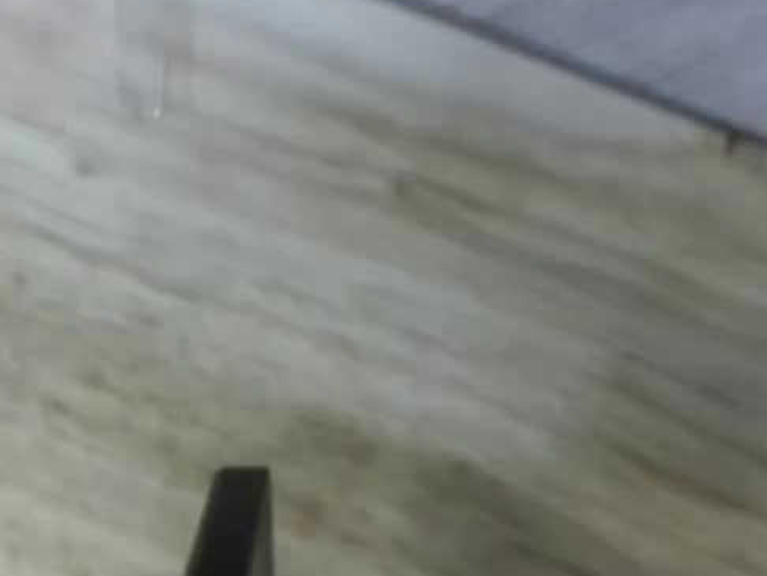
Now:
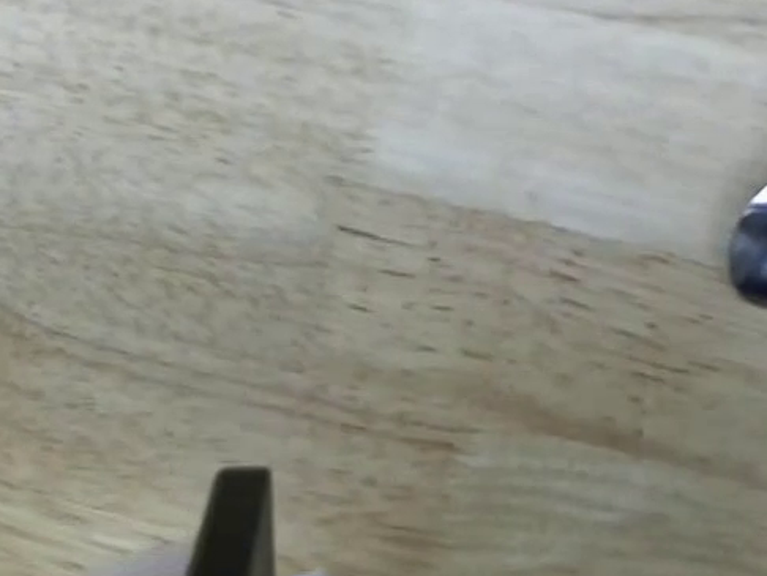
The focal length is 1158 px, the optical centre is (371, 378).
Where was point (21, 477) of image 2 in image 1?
out of view
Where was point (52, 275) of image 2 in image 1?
out of view
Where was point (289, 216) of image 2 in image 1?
out of view
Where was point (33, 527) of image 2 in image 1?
out of view
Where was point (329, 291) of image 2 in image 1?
out of view
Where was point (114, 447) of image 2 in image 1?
out of view
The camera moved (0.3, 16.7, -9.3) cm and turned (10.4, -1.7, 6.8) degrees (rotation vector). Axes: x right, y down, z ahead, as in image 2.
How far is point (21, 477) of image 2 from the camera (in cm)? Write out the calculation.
Match in image 1: out of view, so can't triangulate
Depth ≈ 32.3 cm
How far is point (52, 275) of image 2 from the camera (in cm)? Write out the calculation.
Match in image 1: out of view, so can't triangulate
Depth ≈ 31.3 cm
